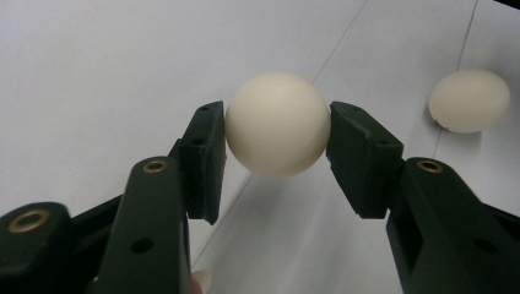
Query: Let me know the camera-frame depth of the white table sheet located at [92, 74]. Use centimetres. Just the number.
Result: 17.0
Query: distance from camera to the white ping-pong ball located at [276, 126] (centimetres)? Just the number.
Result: 7.7
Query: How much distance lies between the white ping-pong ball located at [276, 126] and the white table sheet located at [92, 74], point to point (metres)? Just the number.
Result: 0.152
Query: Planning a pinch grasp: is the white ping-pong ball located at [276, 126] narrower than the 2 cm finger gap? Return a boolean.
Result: False
